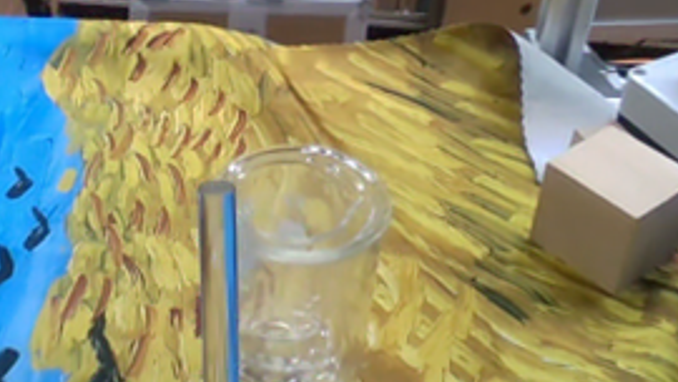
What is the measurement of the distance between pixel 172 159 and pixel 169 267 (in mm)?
94

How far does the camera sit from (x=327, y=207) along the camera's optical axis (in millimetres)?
520

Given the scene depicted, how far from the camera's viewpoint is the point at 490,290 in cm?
63.7

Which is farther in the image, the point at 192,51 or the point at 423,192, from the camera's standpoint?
the point at 192,51

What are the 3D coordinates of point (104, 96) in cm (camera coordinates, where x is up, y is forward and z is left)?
(6.2, 73.8, 15.5)

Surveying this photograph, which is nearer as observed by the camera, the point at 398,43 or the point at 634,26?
the point at 398,43

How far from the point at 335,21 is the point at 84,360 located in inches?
47.56

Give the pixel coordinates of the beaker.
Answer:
[300,277]

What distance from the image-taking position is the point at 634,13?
2.207 metres

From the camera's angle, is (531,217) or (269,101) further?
(269,101)

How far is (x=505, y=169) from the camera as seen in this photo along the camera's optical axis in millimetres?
721

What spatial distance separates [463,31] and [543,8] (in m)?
0.063

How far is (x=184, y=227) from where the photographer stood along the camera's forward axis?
65.3cm

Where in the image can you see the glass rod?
(219,317)

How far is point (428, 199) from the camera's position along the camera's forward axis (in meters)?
0.690

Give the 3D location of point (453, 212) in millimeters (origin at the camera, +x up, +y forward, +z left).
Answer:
(-12, 685, -67)

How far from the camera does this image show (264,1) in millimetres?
1695

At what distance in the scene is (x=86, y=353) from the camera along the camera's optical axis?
0.575m

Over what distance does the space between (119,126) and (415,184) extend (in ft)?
0.627
